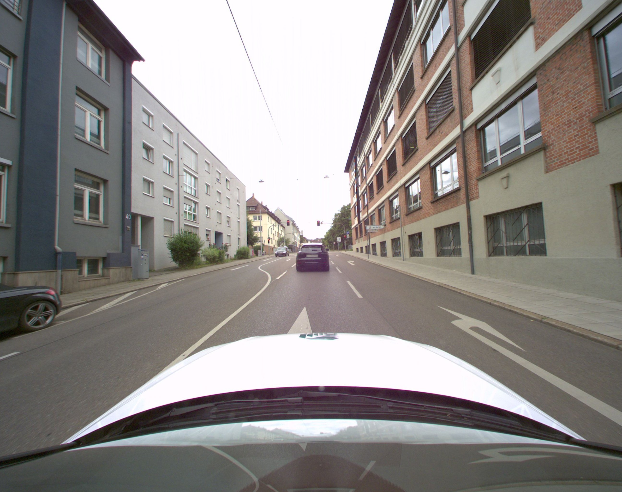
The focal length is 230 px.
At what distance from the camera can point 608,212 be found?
521cm

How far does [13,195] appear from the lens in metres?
8.08

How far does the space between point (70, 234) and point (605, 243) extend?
17586mm

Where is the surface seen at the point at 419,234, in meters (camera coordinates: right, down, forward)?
(6.95, -0.66, 15.51)

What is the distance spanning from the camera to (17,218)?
8121mm

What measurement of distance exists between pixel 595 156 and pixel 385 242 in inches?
691

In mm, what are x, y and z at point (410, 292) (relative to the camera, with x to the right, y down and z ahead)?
(2949, 1474, 7229)

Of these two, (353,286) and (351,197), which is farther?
(351,197)

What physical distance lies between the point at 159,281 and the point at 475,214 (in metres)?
15.7

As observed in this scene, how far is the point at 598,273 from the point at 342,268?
34.5 feet

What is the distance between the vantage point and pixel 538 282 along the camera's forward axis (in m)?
6.92

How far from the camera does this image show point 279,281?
9.82 m

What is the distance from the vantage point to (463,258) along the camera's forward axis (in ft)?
34.2

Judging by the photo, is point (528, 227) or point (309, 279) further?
point (309, 279)

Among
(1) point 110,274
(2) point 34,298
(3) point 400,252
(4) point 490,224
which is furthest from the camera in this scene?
(3) point 400,252

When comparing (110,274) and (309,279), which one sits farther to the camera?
(110,274)

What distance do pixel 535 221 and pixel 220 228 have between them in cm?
3076

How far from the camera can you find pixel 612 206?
519 centimetres

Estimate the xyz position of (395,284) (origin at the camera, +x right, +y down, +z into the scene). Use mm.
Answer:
(2945, 1459, 8569)

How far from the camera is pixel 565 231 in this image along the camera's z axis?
20.1 ft

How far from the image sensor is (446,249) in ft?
39.6

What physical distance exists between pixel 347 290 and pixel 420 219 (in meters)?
9.53

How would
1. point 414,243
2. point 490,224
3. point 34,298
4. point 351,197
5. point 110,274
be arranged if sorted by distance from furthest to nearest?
1. point 351,197
2. point 414,243
3. point 110,274
4. point 490,224
5. point 34,298
